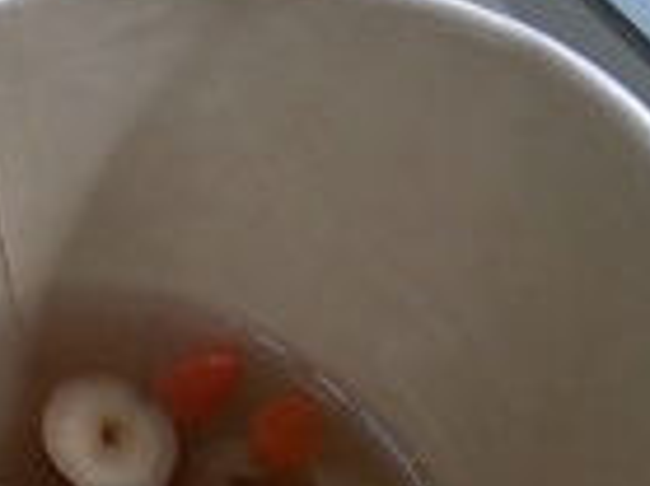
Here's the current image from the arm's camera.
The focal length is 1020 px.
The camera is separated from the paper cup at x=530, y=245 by 99mm.
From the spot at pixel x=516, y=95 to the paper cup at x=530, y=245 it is 14mm.
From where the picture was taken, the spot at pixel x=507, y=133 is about 98mm away.
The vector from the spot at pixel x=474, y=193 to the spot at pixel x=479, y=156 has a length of 4mm.
